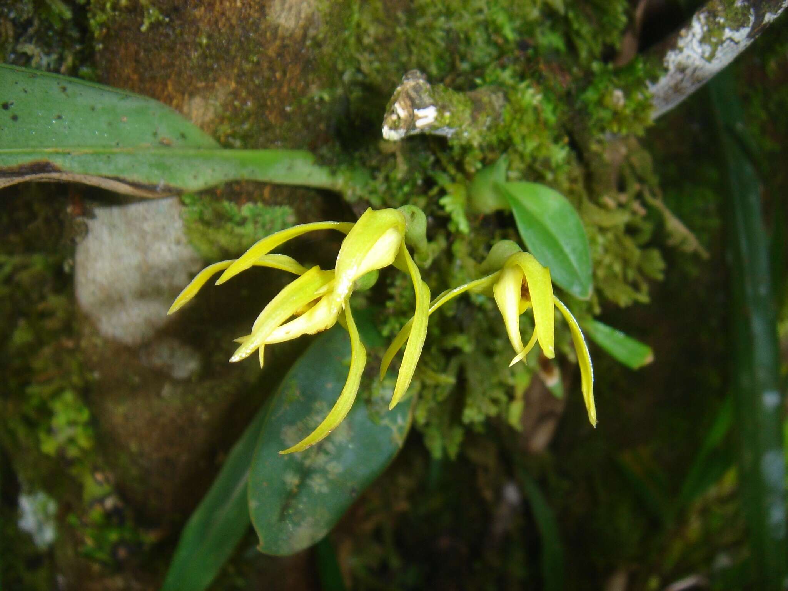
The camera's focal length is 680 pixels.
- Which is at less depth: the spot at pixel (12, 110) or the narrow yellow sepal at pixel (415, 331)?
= narrow yellow sepal at pixel (415, 331)
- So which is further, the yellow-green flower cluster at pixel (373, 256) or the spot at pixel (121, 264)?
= spot at pixel (121, 264)
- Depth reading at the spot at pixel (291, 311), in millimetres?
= 101
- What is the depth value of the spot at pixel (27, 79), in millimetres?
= 118
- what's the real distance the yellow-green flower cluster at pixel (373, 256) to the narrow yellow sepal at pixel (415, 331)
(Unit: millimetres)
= 13
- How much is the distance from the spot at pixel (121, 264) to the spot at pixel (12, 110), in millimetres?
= 41
